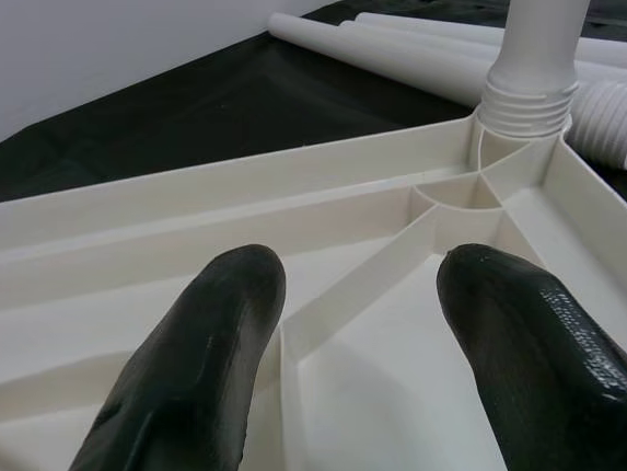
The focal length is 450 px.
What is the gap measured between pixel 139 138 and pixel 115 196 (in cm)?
16.0

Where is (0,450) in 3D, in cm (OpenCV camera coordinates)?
(-12.3, 8.5, 17.4)

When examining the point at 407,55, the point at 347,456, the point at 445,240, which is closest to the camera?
the point at 347,456

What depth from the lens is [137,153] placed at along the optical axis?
0.380 m

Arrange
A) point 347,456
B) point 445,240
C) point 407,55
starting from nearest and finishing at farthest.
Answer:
point 347,456 → point 445,240 → point 407,55

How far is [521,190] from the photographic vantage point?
0.852ft

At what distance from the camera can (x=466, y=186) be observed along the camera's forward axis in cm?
24.3

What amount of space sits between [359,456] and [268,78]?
392 mm

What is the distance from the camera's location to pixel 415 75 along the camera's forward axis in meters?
0.371

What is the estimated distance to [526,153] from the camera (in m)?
0.245

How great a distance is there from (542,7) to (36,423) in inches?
11.37

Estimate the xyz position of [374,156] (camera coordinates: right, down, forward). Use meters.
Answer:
(0.037, -0.048, 0.268)

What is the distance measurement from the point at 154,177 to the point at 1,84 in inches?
7.46

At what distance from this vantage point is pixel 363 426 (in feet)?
0.561

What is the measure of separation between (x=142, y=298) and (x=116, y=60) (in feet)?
0.865

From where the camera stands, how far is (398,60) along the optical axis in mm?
383

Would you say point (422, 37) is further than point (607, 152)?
Yes

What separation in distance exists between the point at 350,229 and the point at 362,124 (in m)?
0.149

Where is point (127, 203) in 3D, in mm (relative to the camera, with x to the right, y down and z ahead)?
(-109, -19, 262)

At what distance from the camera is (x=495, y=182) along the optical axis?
24.9cm

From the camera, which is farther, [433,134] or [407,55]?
[407,55]

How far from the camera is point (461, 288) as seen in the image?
0.090 m

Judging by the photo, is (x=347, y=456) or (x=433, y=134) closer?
(x=347, y=456)
